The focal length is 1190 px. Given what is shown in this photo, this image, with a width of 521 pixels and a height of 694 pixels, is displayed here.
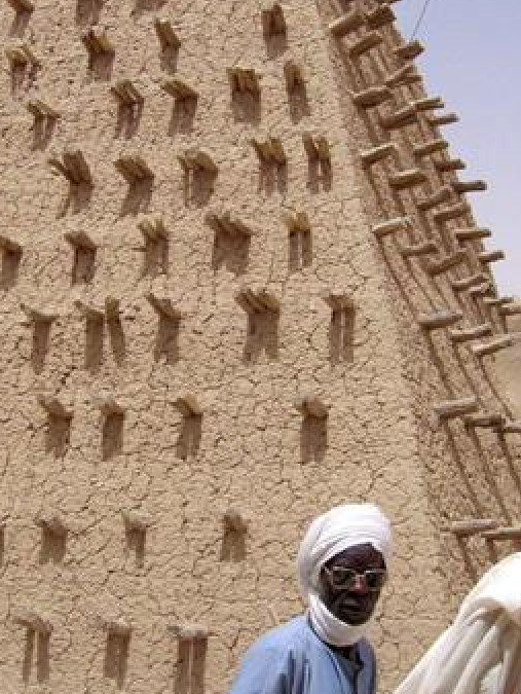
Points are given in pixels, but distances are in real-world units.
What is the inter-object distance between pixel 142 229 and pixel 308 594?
19.4 feet

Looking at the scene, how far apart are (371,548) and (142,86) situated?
22.9 ft

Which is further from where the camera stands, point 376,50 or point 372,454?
point 376,50

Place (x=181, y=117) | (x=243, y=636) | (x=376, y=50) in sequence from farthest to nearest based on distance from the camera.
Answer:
(x=376, y=50) > (x=181, y=117) > (x=243, y=636)

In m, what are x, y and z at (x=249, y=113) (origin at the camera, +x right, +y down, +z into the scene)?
(-0.09, -1.77, 9.00)

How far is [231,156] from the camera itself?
885cm

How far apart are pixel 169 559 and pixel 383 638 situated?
153 centimetres

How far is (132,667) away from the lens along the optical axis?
7794mm

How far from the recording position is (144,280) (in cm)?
877

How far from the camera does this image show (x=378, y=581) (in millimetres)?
3123

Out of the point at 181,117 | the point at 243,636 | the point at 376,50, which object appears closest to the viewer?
the point at 243,636

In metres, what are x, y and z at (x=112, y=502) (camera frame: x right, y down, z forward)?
(-1.01, 1.06, 8.21)

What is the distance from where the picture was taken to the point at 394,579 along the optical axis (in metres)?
7.33

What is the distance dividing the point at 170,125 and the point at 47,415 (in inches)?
96.0

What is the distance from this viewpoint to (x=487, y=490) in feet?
28.5

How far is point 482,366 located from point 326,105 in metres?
2.80

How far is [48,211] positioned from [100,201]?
0.47 meters

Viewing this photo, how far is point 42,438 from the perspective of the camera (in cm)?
863

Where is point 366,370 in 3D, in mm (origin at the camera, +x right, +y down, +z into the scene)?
(691, 152, 7859)

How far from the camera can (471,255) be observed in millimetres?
9502

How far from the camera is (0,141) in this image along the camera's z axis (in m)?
9.91

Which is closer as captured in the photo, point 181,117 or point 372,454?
point 372,454
